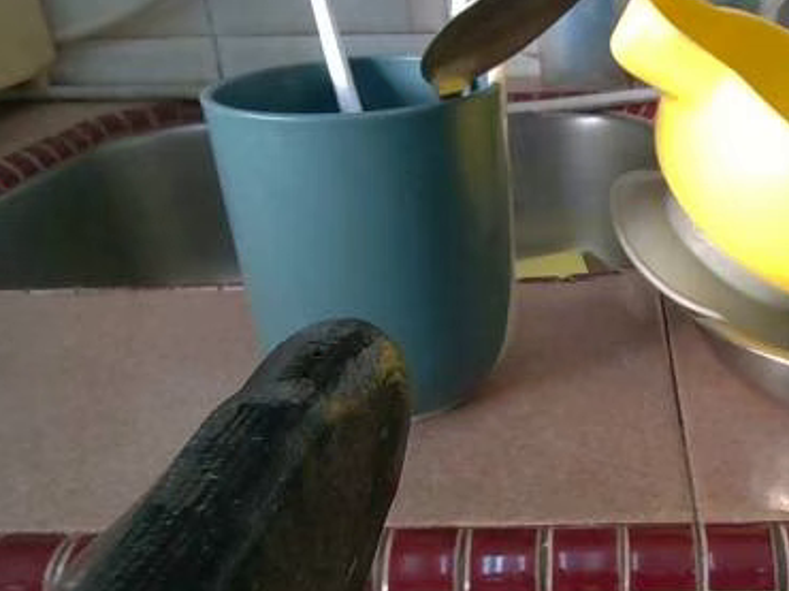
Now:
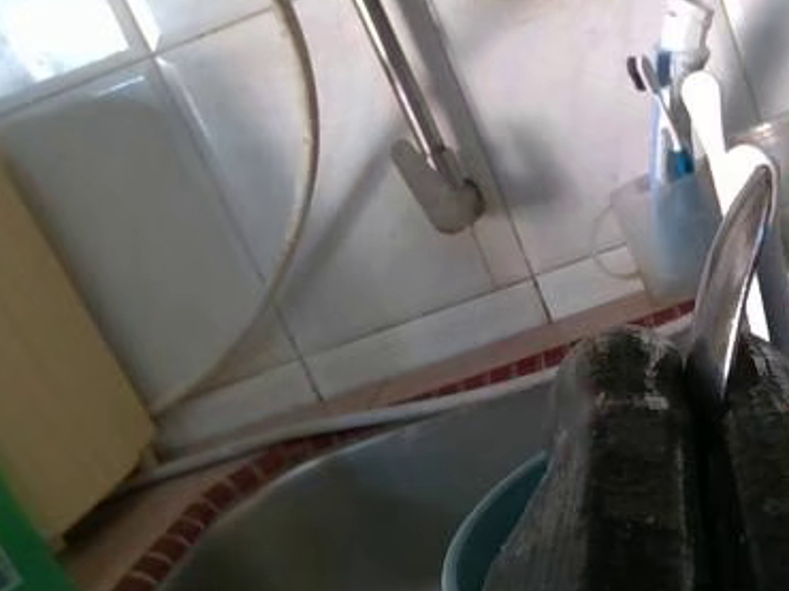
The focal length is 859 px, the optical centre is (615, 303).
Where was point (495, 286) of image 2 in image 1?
[411, 30]
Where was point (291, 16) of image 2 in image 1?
out of view
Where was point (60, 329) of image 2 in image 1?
out of view
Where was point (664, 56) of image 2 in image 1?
out of view
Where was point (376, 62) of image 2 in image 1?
out of view
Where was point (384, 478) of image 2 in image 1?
hidden
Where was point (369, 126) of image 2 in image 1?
out of view
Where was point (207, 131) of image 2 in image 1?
out of view
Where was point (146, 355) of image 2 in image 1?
out of view
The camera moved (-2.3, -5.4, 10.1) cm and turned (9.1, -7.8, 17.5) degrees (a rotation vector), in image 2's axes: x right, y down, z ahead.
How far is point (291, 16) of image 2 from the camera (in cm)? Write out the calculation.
Same point in image 1: out of view, so can't triangulate
Depth by eye ≈ 47.9 cm
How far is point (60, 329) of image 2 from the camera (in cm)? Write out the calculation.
Same point in image 1: out of view, so can't triangulate
Depth by eye ≈ 57.4 cm
